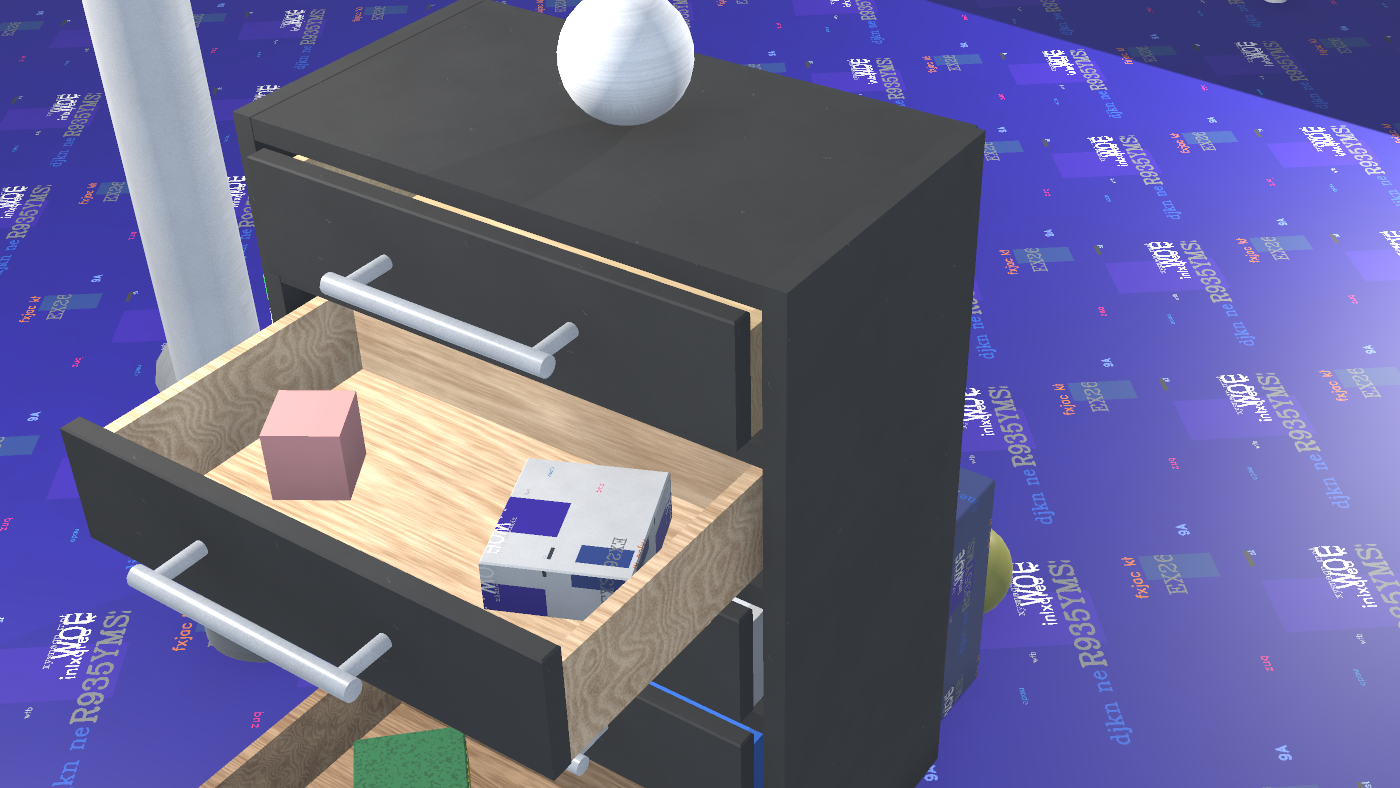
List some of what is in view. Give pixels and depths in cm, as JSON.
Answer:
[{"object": "box", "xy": [573, 537], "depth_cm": 80.6}]

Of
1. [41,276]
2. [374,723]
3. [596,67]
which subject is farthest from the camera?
[41,276]

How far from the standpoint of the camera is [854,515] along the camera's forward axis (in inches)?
33.59

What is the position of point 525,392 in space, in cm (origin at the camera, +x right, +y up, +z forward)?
(-9.1, 0.1, 90.6)

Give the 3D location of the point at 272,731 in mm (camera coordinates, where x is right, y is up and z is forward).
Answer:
(-252, -199, 1022)

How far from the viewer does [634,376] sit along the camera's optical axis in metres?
0.782

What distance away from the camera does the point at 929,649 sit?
1.009 metres

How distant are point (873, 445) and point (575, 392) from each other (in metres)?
0.147

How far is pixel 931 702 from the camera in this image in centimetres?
104.2

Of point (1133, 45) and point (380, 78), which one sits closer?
point (380, 78)

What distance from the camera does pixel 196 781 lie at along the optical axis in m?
1.084

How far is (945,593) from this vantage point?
3.286ft

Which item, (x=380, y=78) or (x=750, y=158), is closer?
(x=750, y=158)

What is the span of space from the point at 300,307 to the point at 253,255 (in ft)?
2.398

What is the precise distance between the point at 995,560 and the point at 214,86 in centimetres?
117.8

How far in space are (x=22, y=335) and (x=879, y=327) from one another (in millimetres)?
985

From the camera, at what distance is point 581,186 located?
0.804 m

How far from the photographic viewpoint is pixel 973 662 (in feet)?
3.700
